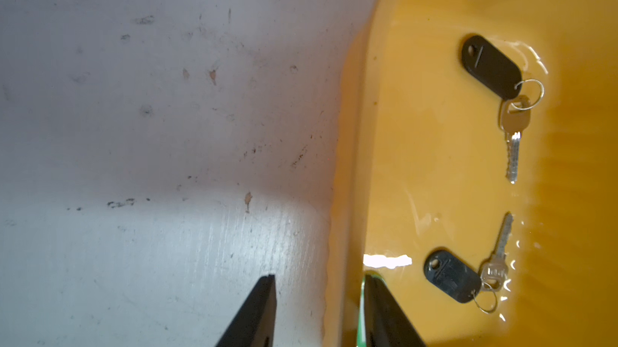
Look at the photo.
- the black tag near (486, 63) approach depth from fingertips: 86 millimeters
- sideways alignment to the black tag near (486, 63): Right: 96 millimeters
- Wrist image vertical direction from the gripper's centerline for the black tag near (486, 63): Up
